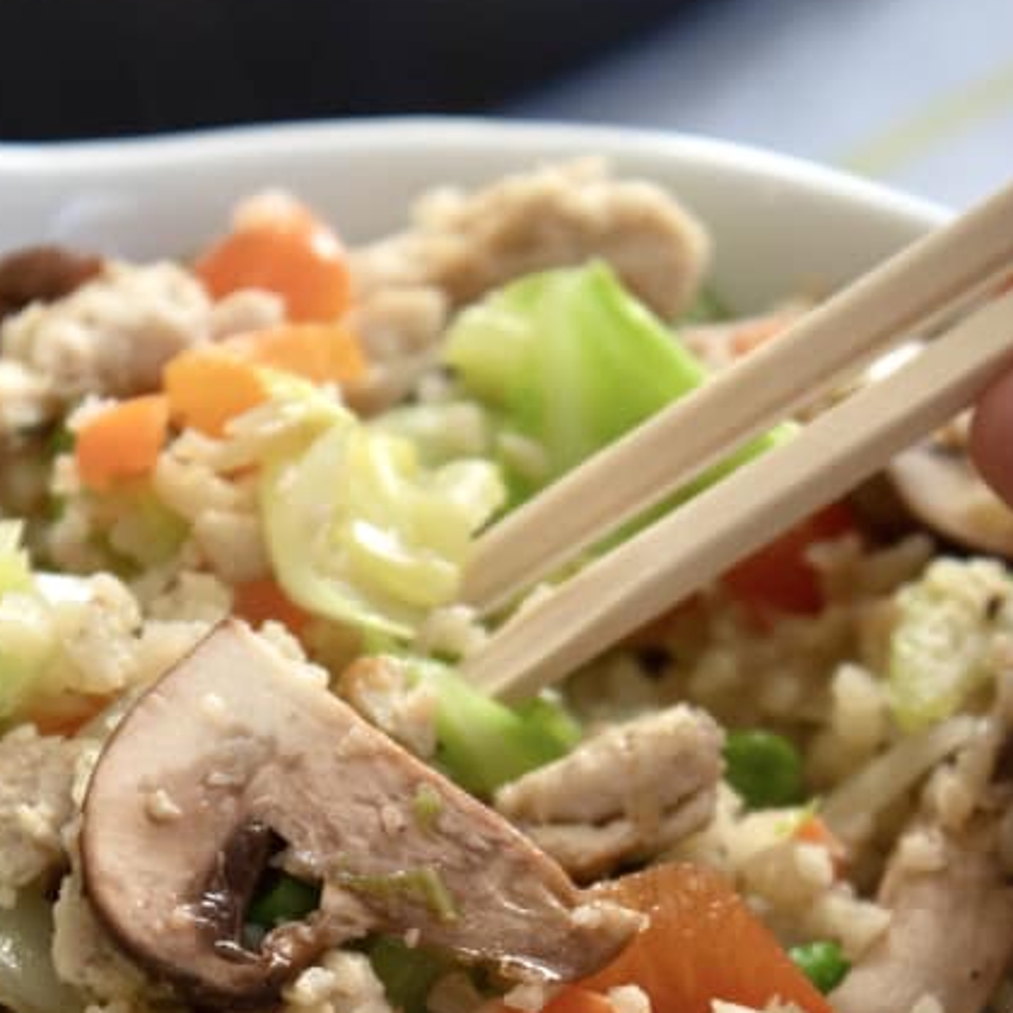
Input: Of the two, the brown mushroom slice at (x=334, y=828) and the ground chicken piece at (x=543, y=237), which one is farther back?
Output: the ground chicken piece
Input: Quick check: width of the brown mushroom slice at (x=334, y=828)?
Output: 0.9 inches
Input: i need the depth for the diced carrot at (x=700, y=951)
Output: 12.9 inches
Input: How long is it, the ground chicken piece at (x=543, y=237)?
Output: 1.3 inches
